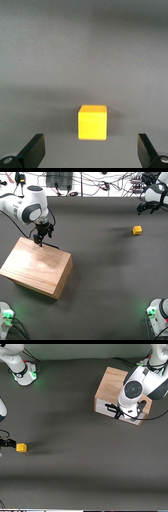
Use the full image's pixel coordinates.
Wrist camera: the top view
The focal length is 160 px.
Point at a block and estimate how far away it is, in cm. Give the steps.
Pixel: (92, 122)
Edge pixels: (78, 122), (106, 122)
Apparent size = 106 − 78 = 28 px
True size ≈ 4.9 cm
Distance from the camera = focal length × true size ÷ apparent size = 160 × 4.9 ÷ 28 = 28.0 cm
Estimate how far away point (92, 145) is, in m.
0.33
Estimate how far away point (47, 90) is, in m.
0.32
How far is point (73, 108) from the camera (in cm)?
32.4
